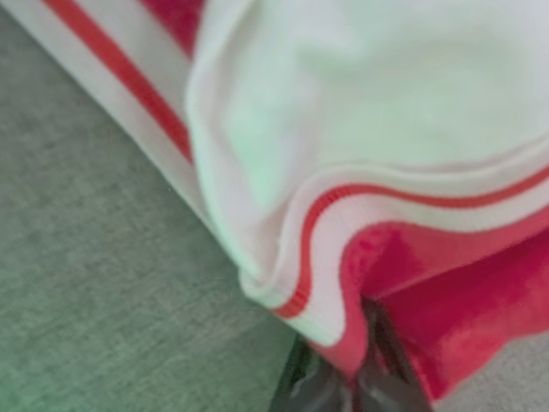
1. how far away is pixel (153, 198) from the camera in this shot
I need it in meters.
Relative to the camera, pixel (153, 198) sits at a depth of 0.094 m.
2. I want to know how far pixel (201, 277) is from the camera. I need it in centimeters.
In camera coordinates, pixel (201, 277) has a depth of 9.5 cm.
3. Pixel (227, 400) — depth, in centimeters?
The range from the camera to pixel (227, 400) is 9.5 cm.
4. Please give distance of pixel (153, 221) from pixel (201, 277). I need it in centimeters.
The estimated distance from pixel (201, 277) to pixel (153, 221) is 1.4 cm.
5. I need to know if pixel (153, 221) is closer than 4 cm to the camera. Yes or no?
No
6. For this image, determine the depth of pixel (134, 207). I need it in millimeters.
Pixel (134, 207) sits 94 mm from the camera.
